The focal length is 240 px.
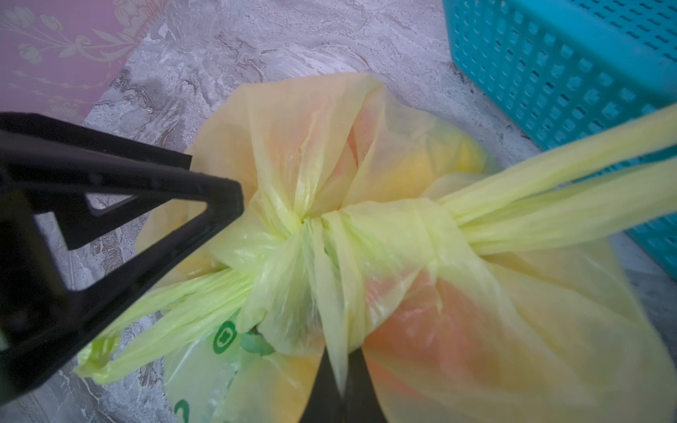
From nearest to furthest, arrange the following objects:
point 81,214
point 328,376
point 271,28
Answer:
point 328,376 → point 81,214 → point 271,28

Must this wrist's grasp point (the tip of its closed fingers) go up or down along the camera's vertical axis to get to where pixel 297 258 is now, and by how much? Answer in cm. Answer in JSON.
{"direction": "up", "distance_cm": 2.8}

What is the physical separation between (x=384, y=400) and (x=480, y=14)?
21.1 cm

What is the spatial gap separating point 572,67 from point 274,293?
0.176 m

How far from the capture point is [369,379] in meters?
0.068

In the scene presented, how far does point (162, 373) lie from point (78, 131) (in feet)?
0.644

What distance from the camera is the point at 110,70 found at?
0.436m

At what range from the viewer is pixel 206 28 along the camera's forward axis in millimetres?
364

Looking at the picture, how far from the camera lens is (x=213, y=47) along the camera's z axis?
1.127ft

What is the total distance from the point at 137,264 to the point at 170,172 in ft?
0.108

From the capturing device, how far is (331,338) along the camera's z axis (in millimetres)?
81

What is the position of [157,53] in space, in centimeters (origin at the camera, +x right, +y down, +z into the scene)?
(-29.3, -22.9, 37.9)

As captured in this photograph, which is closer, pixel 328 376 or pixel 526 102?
pixel 328 376

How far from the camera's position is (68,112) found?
1.338 ft

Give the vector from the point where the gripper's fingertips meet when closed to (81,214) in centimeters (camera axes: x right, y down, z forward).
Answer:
(-14.1, -4.6, 3.5)

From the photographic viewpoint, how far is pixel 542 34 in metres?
0.119

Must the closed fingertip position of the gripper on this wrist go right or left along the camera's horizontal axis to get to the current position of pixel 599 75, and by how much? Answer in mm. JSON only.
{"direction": "right", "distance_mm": 117}

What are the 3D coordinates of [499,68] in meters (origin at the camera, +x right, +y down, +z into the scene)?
(0.112, -0.091, 0.167)

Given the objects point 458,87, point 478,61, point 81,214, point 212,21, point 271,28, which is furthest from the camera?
point 212,21

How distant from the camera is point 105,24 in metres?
0.412

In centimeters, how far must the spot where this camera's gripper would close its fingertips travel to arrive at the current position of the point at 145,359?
12.6

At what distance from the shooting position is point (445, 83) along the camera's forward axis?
225 mm

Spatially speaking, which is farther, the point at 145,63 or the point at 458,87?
the point at 145,63

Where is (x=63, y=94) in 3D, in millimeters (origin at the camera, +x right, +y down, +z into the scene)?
(-464, -174, 397)

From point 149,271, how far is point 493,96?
24.8 centimetres

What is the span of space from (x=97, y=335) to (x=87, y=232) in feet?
0.297
